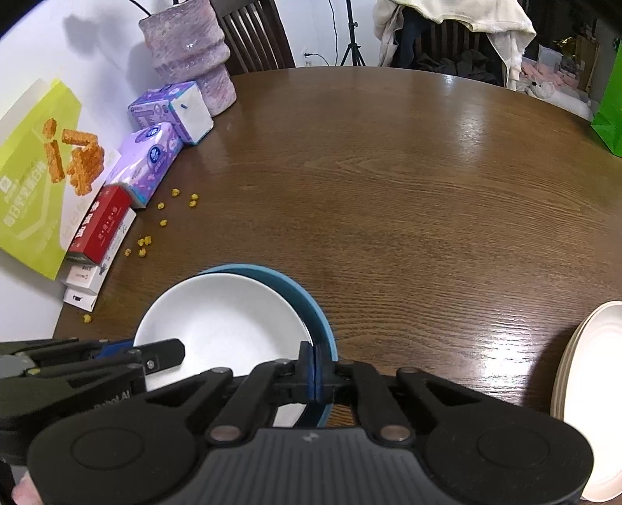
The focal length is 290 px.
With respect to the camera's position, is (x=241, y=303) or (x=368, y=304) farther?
(x=368, y=304)

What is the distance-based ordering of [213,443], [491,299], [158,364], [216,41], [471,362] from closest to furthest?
[213,443] → [158,364] → [471,362] → [491,299] → [216,41]

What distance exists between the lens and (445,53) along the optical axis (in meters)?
0.84

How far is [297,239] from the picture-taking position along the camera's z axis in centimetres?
29.8

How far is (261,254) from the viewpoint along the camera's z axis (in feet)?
0.97

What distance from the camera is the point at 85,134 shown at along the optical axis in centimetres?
26.1

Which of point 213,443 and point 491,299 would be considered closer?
point 213,443

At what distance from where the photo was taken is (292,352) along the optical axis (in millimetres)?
160

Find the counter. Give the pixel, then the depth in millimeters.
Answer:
(408, 202), 300 millimeters

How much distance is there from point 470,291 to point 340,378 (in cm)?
20.5

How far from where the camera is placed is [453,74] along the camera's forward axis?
830 mm

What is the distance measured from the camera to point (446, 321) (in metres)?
0.24

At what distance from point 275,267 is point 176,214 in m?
0.17

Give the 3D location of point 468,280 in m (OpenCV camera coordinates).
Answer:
(0.151, 0.000, 0.251)

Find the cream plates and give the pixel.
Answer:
(591,404)

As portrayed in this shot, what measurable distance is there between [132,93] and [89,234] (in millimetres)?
303

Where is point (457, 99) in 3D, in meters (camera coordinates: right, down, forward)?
(0.259, -0.322, 0.392)

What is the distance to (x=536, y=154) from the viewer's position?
1.037ft

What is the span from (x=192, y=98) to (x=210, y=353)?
40.3 centimetres
